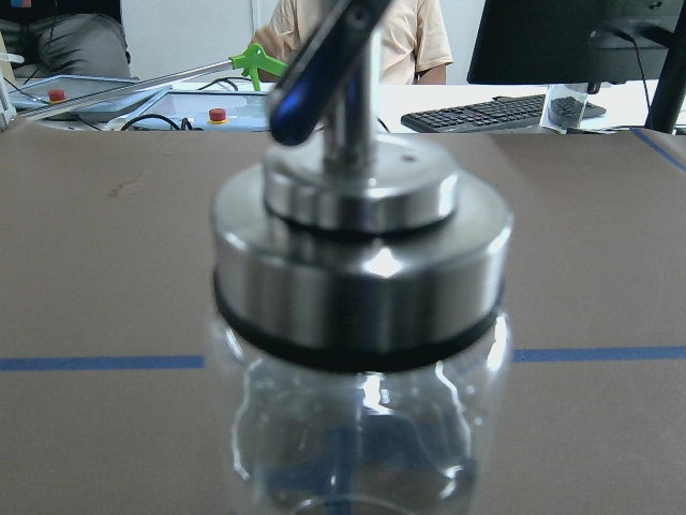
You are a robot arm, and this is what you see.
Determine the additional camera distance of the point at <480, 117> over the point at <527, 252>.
58.3 centimetres
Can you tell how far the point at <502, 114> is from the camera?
99.1 centimetres
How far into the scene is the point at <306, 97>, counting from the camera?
8.8 centimetres
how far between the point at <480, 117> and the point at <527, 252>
65.4 centimetres
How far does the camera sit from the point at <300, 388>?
19.4 centimetres
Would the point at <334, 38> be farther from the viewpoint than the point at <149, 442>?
No
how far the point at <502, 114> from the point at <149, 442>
93.6 centimetres
